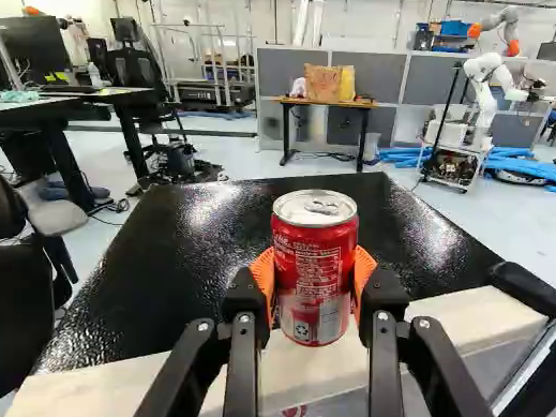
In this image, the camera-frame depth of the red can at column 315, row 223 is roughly 0.14m.
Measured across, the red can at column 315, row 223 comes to 0.05m.
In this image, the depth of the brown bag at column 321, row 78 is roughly 2.41m.
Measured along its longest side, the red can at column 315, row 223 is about 0.11m.
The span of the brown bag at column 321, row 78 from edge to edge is 0.32m.
